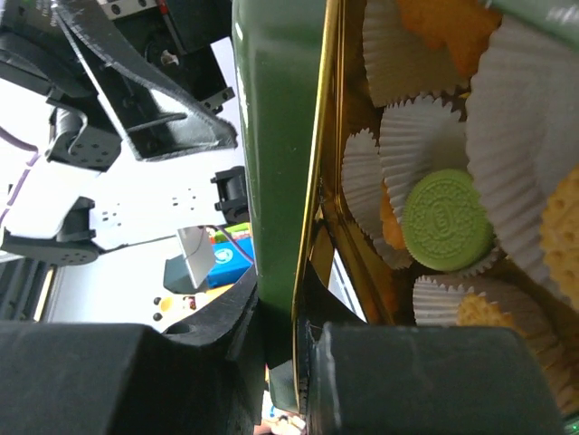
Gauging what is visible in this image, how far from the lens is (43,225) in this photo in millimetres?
455

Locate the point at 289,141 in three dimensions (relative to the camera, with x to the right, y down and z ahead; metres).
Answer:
(-0.002, -0.016, 0.076)

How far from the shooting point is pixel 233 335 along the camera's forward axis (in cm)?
6.5

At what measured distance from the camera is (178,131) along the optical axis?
0.746 ft

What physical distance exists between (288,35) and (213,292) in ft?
10.156

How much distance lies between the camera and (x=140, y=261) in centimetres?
325.9

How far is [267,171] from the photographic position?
80mm

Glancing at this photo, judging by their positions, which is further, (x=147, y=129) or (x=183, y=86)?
(x=183, y=86)

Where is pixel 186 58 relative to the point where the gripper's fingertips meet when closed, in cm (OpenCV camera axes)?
(-8.0, -14.1, 12.7)

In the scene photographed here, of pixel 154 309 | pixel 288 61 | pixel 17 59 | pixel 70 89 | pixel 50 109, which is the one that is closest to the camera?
pixel 288 61

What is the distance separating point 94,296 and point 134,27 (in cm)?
339.5

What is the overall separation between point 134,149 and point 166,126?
0.029m

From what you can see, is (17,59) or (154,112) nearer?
(154,112)

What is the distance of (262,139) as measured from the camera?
7.6 centimetres

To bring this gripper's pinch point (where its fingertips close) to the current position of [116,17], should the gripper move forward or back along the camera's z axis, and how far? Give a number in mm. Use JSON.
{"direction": "forward", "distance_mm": 82}

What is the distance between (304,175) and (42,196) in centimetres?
43.6

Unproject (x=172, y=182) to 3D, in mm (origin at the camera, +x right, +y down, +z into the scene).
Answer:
(-194, -51, 553)

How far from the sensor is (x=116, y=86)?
224mm

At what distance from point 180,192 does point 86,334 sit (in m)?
0.542

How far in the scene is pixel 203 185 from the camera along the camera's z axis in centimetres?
55.6

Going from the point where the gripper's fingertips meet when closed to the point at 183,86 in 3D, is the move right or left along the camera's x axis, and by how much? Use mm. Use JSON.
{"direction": "left", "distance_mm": 83}

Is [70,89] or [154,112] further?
[70,89]

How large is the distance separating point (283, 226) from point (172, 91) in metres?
0.158

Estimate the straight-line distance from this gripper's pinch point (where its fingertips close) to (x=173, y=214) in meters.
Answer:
0.435

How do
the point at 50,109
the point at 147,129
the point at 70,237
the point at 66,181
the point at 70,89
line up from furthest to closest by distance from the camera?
the point at 70,237
the point at 66,181
the point at 50,109
the point at 70,89
the point at 147,129

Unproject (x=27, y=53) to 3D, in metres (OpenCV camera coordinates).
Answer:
(-0.196, -0.118, 0.256)

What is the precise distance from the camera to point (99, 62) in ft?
0.709
